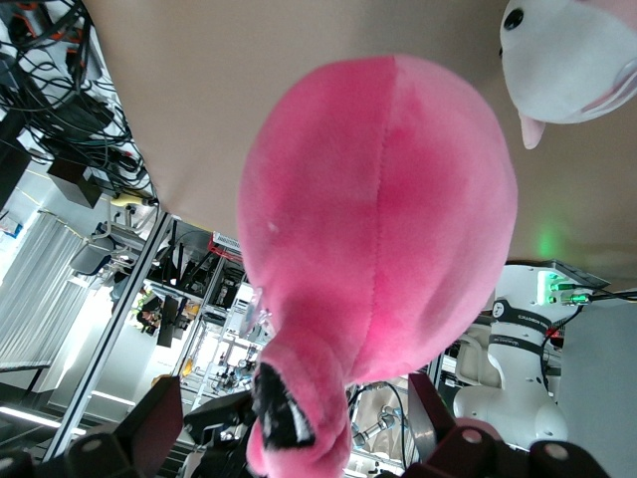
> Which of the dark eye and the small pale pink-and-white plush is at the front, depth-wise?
The dark eye
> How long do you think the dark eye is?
1.8 inches
